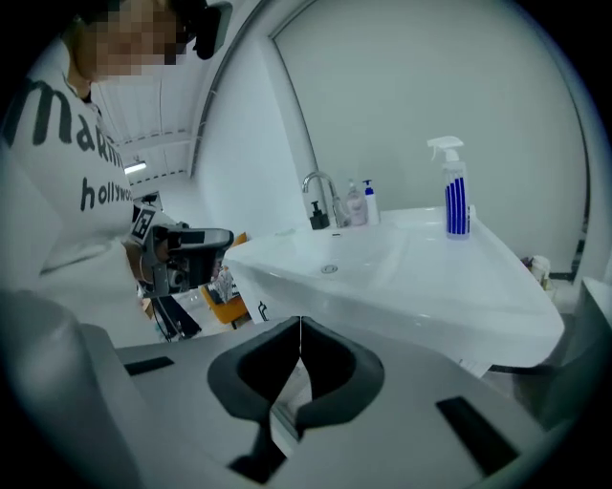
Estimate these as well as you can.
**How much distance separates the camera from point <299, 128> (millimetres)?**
792 millimetres

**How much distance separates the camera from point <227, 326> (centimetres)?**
119.6 centimetres

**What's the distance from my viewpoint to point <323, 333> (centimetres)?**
8.0 centimetres

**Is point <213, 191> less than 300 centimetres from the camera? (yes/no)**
Yes

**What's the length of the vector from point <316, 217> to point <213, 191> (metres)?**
2.180 metres

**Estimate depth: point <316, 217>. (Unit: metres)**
0.683 metres

